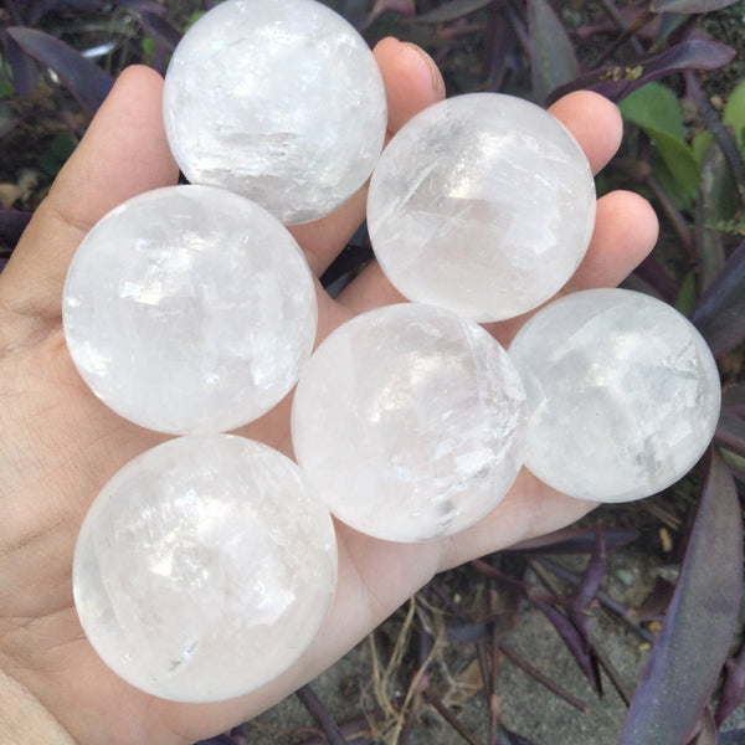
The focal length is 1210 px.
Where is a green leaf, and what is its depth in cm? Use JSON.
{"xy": [666, 138], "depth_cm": 32.1}
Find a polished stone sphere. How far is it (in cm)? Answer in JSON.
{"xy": [204, 569], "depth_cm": 24.6}
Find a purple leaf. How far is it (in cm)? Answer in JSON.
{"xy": [651, 68], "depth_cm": 30.7}
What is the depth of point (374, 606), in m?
0.289
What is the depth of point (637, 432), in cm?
26.7
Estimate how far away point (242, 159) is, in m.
0.269
